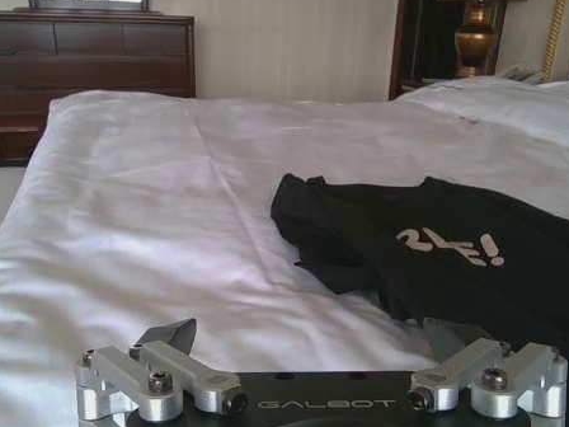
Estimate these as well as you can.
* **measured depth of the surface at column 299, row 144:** 1.03 metres
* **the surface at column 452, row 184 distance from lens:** 0.75 metres
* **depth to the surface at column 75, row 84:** 2.83 metres
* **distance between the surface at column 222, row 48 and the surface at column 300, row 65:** 0.58 metres
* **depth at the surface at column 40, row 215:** 0.62 metres
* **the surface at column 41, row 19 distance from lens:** 2.67 metres
